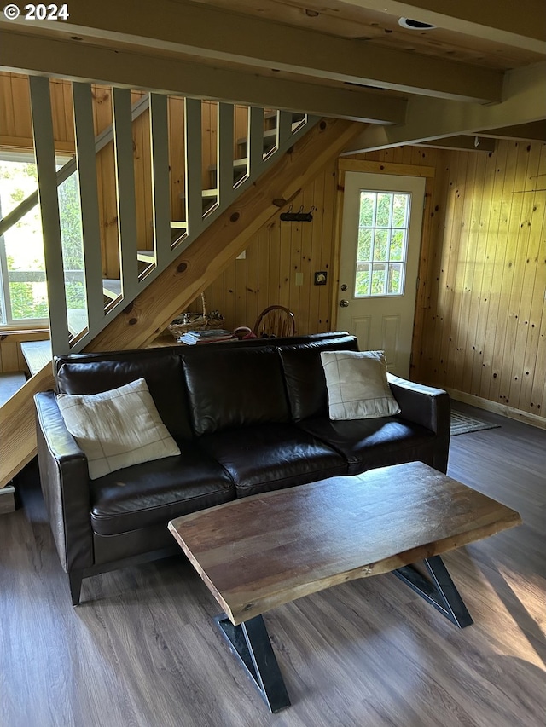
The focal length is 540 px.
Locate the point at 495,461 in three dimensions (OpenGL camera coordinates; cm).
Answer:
(154, -68, -373)

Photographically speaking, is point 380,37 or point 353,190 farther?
point 353,190

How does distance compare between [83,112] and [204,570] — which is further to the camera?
[83,112]

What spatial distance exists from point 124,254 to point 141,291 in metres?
0.23

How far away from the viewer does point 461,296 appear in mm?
5141

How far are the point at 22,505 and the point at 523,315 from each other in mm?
4035

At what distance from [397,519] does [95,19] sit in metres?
2.13

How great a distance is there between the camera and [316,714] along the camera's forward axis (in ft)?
5.69

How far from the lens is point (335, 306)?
16.3ft

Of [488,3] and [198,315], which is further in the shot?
[198,315]

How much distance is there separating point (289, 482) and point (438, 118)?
2.35 metres

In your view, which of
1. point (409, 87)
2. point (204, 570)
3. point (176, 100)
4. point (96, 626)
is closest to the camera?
point (204, 570)

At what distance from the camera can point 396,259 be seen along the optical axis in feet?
17.2

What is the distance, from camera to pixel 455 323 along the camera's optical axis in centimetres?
522

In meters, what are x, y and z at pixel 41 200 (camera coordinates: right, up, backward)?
(-1.15, 0.81, -2.68)

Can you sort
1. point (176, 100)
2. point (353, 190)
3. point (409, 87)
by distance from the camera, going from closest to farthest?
point (409, 87), point (176, 100), point (353, 190)

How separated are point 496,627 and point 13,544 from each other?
7.33ft

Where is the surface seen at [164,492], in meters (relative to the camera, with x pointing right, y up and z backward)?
(-0.46, -0.54, -2.27)

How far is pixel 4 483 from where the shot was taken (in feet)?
9.56

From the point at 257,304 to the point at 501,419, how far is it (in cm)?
232

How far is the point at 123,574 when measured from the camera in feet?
8.03

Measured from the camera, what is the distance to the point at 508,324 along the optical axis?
15.4 ft

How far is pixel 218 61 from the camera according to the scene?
2719mm
